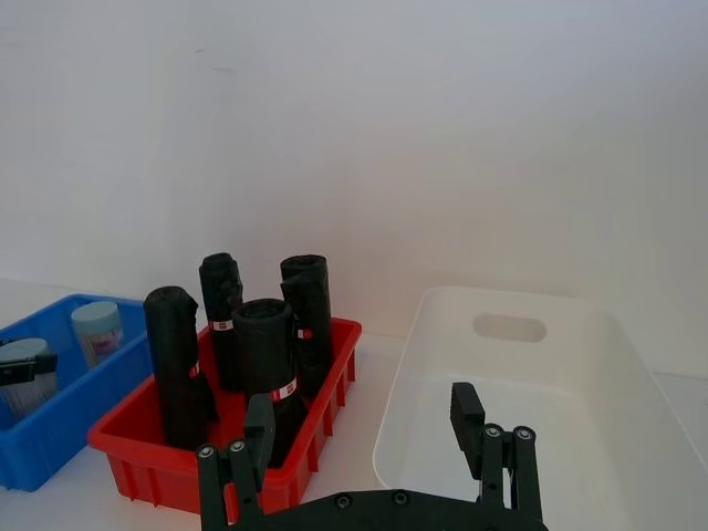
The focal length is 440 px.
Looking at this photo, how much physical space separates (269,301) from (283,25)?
33.4cm

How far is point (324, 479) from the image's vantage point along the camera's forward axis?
15.62 inches

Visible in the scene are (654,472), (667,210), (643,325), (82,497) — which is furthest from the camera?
(643,325)

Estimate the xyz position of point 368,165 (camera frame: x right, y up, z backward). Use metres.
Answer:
(0.020, 0.123, -0.534)

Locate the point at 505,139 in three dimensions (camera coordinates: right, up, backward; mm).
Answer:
(167, 138, -476)

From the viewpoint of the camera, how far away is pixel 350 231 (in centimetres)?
57.7

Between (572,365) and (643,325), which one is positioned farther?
(643,325)

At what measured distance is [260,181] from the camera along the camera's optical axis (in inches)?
23.01

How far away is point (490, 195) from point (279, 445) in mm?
351

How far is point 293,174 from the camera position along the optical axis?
0.57 m

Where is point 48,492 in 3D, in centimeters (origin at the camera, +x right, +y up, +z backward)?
(-26.7, -19.9, -37.9)

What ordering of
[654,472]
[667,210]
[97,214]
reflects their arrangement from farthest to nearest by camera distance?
[97,214] → [667,210] → [654,472]

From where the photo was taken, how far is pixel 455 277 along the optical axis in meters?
0.56

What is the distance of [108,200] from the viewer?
66.5cm

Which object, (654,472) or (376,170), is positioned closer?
(654,472)

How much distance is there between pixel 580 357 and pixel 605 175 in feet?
0.65

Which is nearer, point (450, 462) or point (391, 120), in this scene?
point (450, 462)

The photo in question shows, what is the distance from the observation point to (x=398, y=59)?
1.561ft

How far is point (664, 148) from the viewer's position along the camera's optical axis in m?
0.43

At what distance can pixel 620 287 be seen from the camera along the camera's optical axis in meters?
0.50

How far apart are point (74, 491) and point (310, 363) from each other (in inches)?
9.31

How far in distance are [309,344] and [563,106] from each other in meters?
0.36

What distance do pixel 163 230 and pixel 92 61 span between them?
24.4cm
